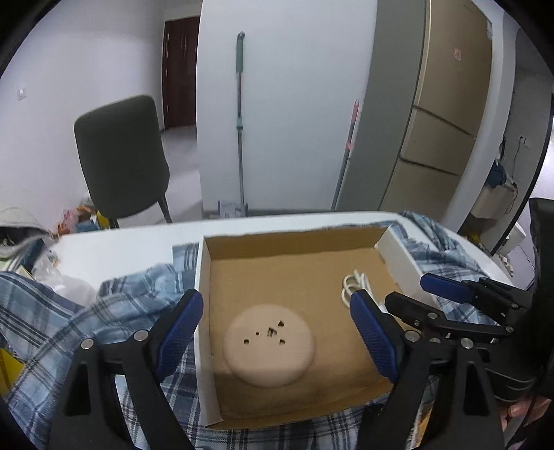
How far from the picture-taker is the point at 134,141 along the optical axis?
0.634 meters

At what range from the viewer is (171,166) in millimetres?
2125

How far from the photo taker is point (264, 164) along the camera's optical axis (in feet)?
4.115

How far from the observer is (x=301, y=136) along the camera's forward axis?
1.155m

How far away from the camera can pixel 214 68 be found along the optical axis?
82.7 cm

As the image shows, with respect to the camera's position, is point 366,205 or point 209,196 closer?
point 366,205

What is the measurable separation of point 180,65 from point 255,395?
4056mm

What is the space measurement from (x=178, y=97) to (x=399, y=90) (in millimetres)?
3562

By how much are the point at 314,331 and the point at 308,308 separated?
27mm

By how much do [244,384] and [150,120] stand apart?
875mm

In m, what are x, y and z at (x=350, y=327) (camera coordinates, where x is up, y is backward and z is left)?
(-0.099, -0.199, -0.078)

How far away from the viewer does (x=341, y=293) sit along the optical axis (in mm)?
230

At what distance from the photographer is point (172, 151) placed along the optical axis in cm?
243.6

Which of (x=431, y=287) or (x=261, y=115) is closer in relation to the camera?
(x=431, y=287)

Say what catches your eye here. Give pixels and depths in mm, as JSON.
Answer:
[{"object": "shallow cardboard box", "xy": [204, 277], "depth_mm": 201}, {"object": "dark chair", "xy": [121, 156], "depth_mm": 629}, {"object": "blue plaid cloth", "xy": [104, 312], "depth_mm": 136}, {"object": "white round table", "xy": [121, 242], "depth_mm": 258}]

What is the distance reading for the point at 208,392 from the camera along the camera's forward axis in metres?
0.120

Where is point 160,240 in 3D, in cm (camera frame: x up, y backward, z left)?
(-1.0, -27.1, 16.6)

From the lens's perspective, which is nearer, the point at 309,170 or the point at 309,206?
the point at 309,170
